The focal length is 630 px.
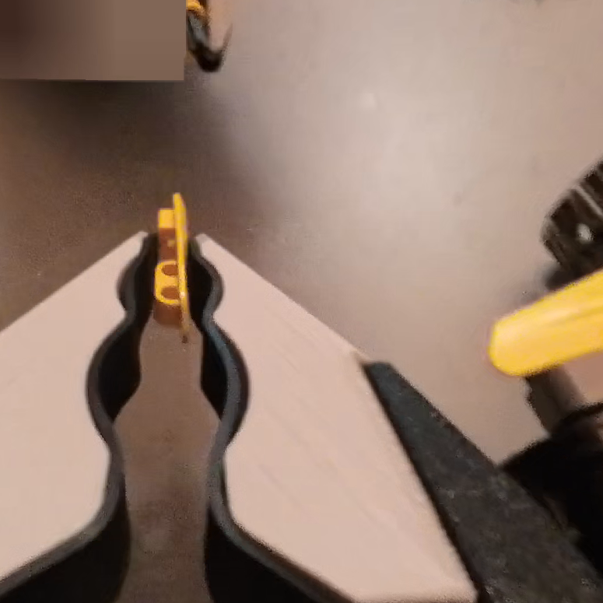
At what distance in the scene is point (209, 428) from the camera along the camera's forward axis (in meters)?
0.183

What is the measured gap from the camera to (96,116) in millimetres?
253

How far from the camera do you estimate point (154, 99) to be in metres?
0.256

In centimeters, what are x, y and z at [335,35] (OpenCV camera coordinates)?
(1.0, -11.1, 26.8)

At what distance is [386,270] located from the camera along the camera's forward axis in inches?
8.22

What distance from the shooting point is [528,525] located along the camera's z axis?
0.078 metres

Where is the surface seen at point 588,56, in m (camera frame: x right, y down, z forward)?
(0.098, -0.089, 0.253)

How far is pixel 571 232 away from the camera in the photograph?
0.179 m

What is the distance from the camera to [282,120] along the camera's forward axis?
0.805 feet

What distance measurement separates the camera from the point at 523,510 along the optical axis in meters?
0.080

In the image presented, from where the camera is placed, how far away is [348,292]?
20.5 centimetres
